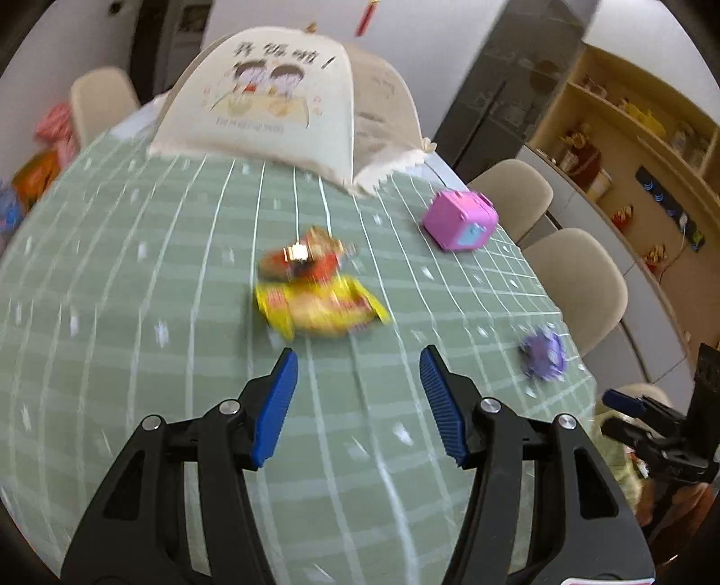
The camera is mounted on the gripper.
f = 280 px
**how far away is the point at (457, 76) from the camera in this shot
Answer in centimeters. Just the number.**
147.4

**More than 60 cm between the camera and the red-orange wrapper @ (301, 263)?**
no

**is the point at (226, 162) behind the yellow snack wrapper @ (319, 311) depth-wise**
yes

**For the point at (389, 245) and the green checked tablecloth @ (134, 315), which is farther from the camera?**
point at (389, 245)

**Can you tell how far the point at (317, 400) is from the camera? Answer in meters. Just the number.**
0.202

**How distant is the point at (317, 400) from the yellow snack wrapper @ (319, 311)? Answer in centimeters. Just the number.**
7.1

